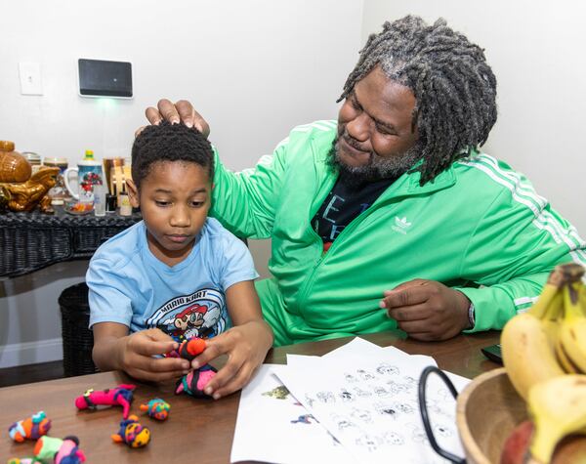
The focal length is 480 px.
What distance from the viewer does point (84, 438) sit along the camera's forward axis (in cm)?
70

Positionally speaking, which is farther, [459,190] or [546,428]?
[459,190]

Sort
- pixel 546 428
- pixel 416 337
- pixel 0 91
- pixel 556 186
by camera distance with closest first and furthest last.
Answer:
pixel 546 428 < pixel 416 337 < pixel 556 186 < pixel 0 91

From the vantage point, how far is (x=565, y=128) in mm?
1608

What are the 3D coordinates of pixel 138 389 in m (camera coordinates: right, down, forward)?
(-0.27, 0.27, 0.83)

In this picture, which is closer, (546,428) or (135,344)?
(546,428)

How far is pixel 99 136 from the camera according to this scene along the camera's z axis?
2.33 metres

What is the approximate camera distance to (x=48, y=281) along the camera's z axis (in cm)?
247

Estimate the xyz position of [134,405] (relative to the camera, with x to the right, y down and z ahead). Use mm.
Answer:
(-258, 283, 781)

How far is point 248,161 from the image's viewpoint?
8.73ft

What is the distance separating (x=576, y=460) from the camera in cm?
46

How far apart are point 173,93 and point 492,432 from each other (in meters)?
2.24

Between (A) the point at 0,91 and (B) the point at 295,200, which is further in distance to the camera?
(A) the point at 0,91

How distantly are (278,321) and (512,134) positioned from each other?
45.0 inches

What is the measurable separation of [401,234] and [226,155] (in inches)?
60.9

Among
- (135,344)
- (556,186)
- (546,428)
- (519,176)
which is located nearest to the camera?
(546,428)

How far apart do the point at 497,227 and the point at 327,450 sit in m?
0.77

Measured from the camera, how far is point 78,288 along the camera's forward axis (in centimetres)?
215

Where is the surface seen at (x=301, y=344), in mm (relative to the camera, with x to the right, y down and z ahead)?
(18, 243, 1039)

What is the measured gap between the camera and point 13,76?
2.12 metres

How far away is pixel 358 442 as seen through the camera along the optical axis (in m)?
0.73

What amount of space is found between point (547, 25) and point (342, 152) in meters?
0.94

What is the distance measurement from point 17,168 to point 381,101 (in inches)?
56.7
